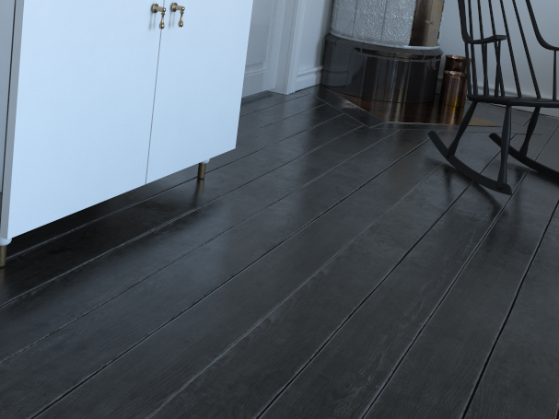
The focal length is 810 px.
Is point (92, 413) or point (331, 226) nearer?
point (92, 413)

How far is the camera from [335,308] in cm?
217

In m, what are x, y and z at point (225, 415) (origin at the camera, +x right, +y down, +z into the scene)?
(-0.11, 0.40, 1.67)

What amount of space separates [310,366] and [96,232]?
0.86m

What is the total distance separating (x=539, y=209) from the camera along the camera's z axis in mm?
3234

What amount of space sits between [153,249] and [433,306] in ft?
2.61

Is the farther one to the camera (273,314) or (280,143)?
(280,143)

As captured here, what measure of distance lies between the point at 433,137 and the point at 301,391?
7.58 feet

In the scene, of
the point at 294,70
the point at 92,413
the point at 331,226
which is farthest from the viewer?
the point at 294,70

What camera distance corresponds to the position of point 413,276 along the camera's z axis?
8.01 feet

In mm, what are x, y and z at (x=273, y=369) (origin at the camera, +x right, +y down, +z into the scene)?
(-15, 343, 1849)

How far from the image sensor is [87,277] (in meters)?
2.15

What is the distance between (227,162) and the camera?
3.29 m

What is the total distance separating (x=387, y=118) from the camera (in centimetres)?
448

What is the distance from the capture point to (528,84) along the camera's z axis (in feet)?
17.1

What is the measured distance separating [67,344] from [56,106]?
23.3 inches

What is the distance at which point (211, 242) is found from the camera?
2.48 meters

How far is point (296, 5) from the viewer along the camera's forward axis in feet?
15.1

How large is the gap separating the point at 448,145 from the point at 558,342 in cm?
202

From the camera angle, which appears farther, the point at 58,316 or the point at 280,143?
the point at 280,143

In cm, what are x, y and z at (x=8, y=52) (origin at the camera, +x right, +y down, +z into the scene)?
(-64, -36, 186)

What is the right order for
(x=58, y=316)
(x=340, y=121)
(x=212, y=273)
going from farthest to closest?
(x=340, y=121)
(x=212, y=273)
(x=58, y=316)

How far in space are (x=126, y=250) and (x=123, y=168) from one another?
24cm
